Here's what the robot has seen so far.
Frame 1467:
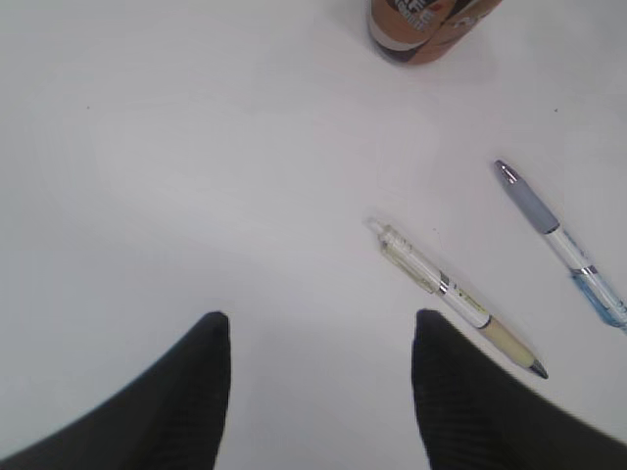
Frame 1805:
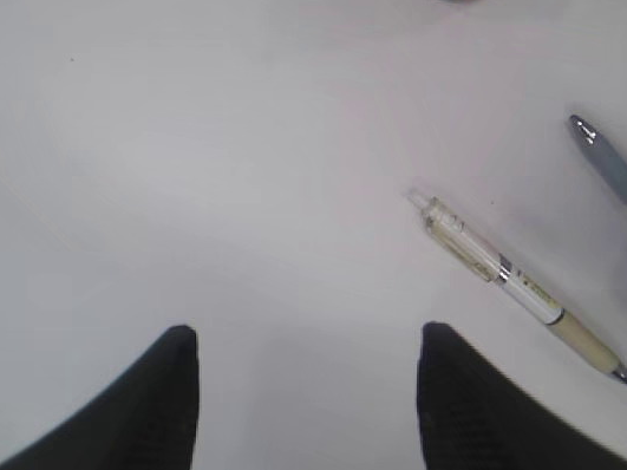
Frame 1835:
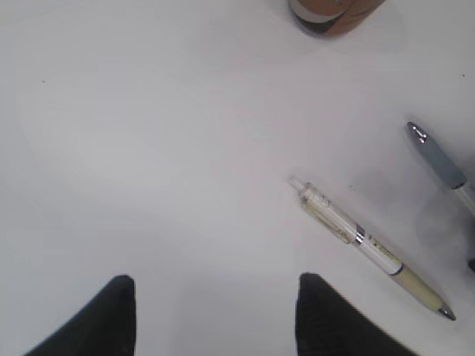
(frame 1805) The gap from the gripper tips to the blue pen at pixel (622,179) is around 24.0 centimeters.
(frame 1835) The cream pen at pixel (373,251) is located 19.6 centimeters from the end effector's fingertips.
